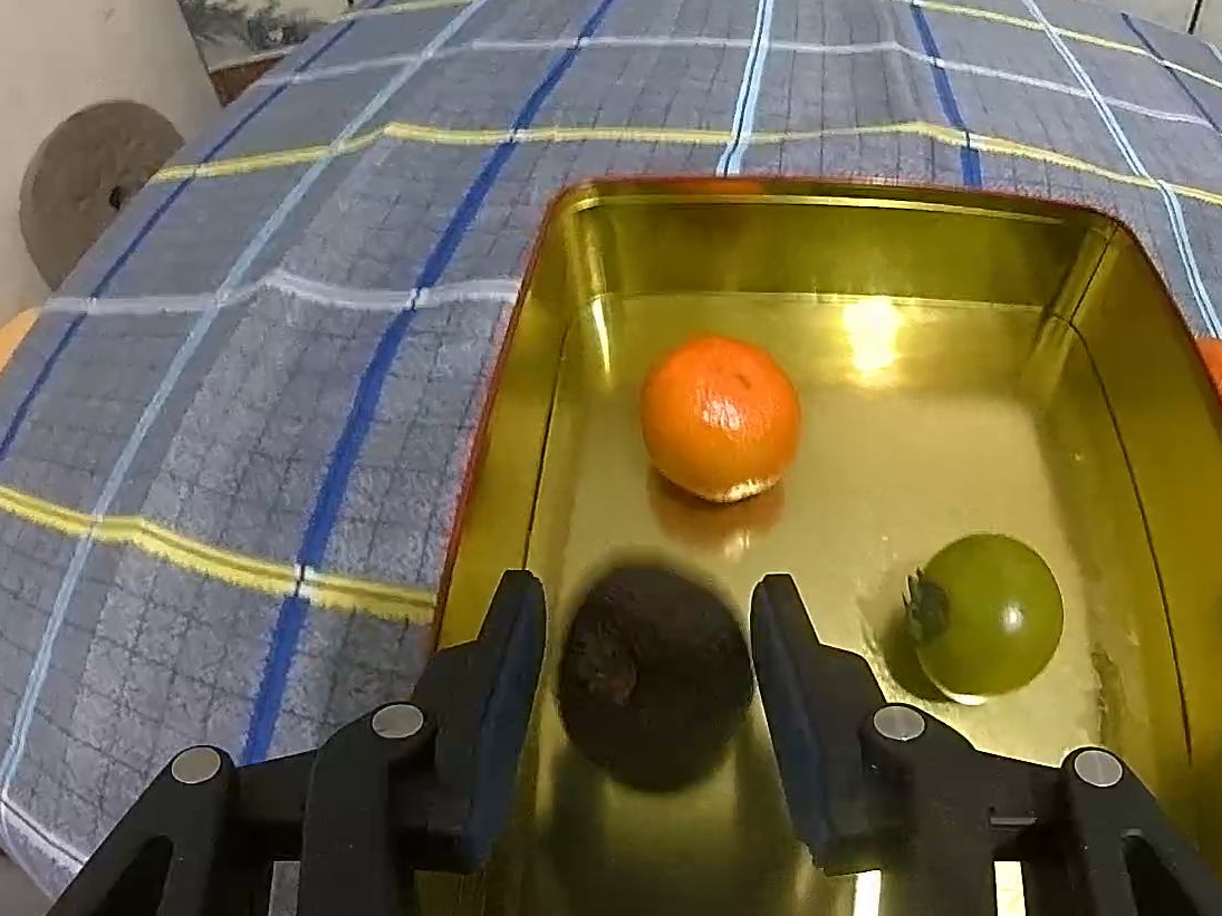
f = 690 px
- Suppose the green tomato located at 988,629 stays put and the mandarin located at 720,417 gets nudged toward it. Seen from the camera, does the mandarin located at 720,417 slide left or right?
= right
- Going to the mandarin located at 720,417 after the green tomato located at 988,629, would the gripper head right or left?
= left
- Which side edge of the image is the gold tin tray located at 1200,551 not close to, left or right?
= left
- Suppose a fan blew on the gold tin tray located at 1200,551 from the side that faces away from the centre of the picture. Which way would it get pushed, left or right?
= left
